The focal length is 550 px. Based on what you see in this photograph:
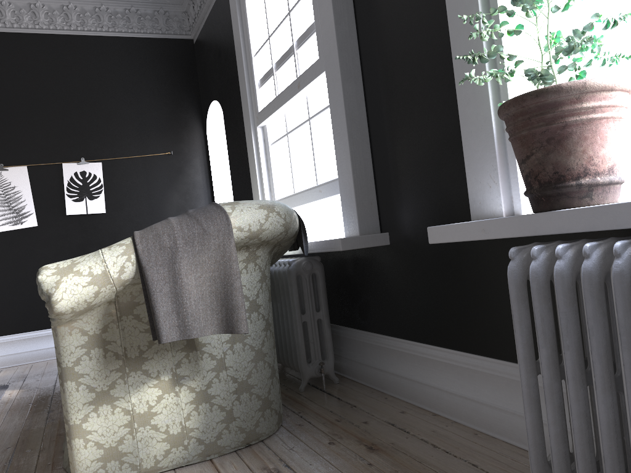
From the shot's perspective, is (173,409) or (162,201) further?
(162,201)

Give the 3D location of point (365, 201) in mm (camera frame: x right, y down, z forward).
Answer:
(273, -252, 3008)

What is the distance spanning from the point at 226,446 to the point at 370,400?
90 centimetres

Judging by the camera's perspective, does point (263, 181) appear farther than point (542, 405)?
Yes

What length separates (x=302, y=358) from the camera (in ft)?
11.0

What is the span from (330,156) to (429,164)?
101 cm

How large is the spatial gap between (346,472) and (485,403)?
678mm

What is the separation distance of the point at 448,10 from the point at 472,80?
1.44 ft

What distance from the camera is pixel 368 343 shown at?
329cm

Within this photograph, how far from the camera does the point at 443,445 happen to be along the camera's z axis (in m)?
2.27

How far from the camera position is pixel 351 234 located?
3073 millimetres

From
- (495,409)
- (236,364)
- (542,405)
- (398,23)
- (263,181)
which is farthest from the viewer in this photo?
(263,181)

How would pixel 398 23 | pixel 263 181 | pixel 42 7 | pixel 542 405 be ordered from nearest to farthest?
pixel 542 405, pixel 398 23, pixel 263 181, pixel 42 7

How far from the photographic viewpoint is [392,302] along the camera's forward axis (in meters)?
3.02

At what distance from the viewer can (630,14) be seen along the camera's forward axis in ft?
4.85

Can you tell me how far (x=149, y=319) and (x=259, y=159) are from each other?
258 centimetres

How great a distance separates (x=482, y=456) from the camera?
83.5 inches

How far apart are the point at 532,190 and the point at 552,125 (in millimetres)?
199

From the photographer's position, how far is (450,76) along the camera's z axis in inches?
92.9

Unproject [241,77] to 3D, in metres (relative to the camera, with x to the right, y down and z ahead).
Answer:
(-0.62, -1.43, 4.58)

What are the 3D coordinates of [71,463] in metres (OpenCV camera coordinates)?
(-0.99, 0.88, 2.23)

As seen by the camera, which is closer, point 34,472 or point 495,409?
point 495,409

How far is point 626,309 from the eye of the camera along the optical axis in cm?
129
